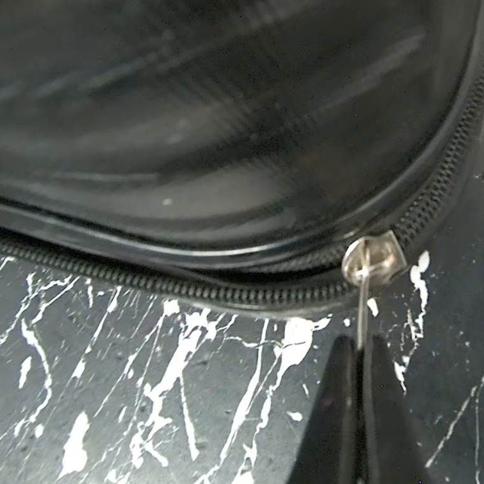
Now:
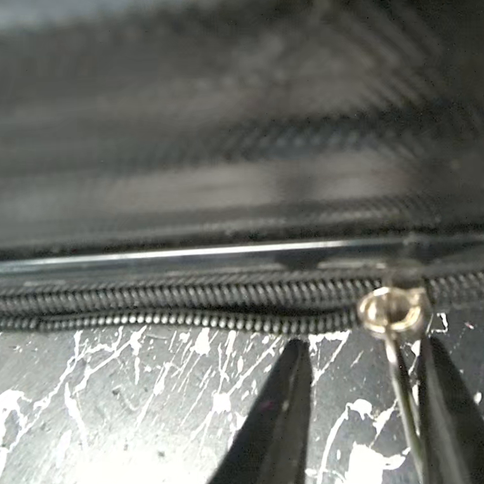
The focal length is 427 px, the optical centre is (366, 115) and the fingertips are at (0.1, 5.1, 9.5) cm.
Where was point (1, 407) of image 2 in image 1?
out of view
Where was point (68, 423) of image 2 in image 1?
[28, 351]
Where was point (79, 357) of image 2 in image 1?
[33, 295]
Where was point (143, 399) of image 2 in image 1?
[97, 318]
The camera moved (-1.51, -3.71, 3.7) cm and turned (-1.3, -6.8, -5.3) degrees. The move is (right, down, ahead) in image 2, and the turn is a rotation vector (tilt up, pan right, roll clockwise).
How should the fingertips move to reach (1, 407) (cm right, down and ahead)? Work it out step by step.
In image 1: out of view, so can't triangulate
Depth by eye ≈ 18.2 cm
Right of the camera ≈ -15.6 cm
Down from the camera ≈ 11.7 cm
Offset = (right, down, depth) - fingertips = (-15.6, 11.7, 18.2) - (0.1, 5.1, 9.5) = (-15.7, 6.6, 8.7) cm
Between the fingers? no
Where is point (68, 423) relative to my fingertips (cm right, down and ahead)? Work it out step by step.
In image 1: (28, 351)
Lens distortion: small
With the camera's turn undone = (28, 351) rotated by (1.3, 6.8, 5.3) degrees = (89, 293)
Disparity in y = 293 - 423 = -130 px
Pixels from centre = 293 - 115 = 178 px
Depth = (focal length * move down - pixels from centre * move ahead) / disparity = (427 * (-3.71) - 178 * 3.7) / (-130) = (-1584.17 - 658.6) / (-130) = -2242.77 / (-130) = 17.3 cm
Right of the camera ≈ -12.1 cm
Down from the camera ≈ 11.7 cm
Offset = (right, down, depth) - fingertips = (-12.1, 11.7, 17.3) - (0.1, 5.1, 9.5) = (-12.2, 6.6, 7.8) cm
Between the fingers? no
